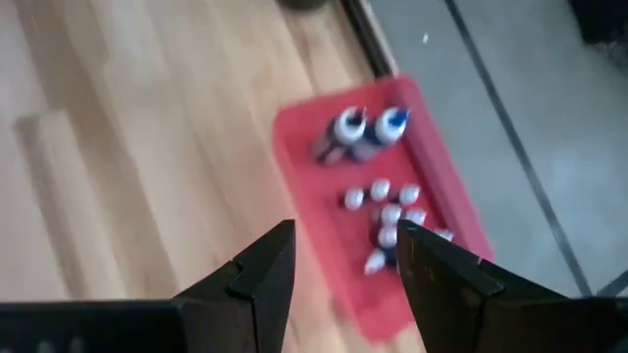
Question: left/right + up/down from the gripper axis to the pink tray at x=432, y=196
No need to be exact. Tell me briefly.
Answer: The gripper should go 5 inches right and 5 inches down.

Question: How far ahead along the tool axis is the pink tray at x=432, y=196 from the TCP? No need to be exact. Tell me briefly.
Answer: About 11 inches along the axis.

